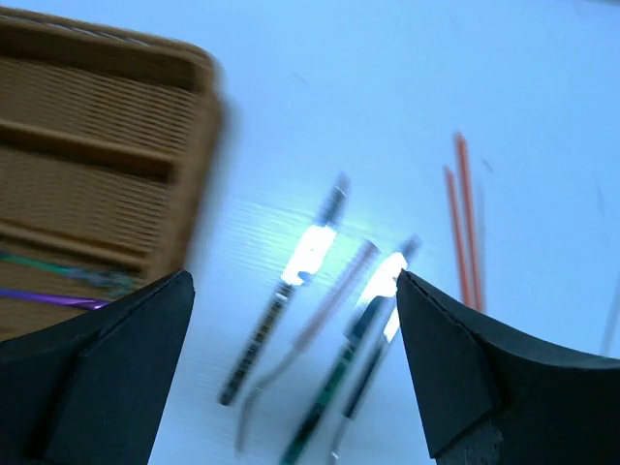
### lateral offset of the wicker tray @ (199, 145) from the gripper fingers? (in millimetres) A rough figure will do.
87 mm left.

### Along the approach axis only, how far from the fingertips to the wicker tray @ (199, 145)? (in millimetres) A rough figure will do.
176 mm.

